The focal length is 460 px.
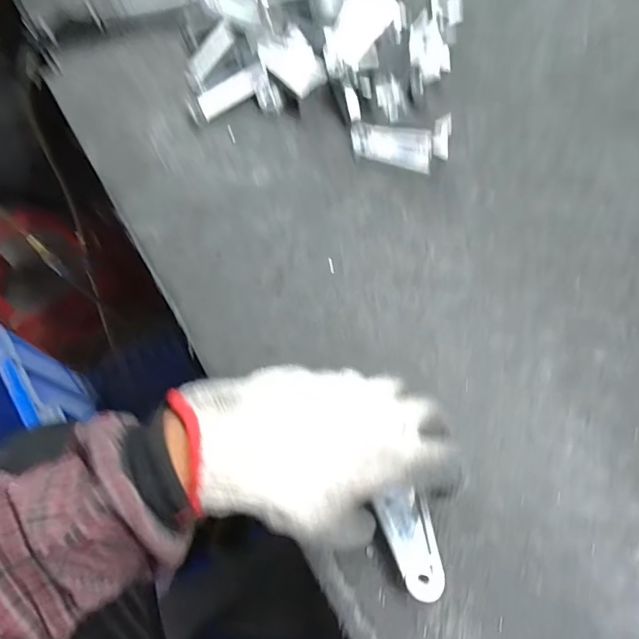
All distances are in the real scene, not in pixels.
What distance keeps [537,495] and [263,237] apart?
314mm

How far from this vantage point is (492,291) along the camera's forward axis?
0.408 metres

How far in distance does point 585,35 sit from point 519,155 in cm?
21.4

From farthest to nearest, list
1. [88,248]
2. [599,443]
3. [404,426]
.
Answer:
[88,248] → [599,443] → [404,426]

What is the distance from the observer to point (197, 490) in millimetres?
219

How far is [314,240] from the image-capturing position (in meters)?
0.432

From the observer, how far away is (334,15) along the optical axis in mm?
496

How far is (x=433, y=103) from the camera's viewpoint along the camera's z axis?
51.1cm

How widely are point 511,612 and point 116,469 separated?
272 mm

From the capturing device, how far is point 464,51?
1.792ft

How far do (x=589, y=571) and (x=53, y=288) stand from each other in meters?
1.083

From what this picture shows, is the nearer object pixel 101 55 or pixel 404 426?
pixel 404 426

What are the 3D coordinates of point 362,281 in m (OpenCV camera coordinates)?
(0.039, -0.034, 0.415)

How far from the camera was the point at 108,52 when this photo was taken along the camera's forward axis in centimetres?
55.2

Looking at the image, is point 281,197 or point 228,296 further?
point 281,197

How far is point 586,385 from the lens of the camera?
1.210ft

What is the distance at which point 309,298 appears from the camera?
1.341 ft

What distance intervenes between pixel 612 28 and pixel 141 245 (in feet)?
1.989

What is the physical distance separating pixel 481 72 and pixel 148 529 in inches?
22.25

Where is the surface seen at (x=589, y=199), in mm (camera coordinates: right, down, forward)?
(266, -118, 454)

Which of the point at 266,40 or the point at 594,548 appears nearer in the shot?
the point at 594,548

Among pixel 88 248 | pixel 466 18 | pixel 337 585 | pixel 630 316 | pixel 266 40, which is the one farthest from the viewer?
pixel 88 248

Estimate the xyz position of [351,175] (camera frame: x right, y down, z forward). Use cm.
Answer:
(3.2, -14.4, 46.5)
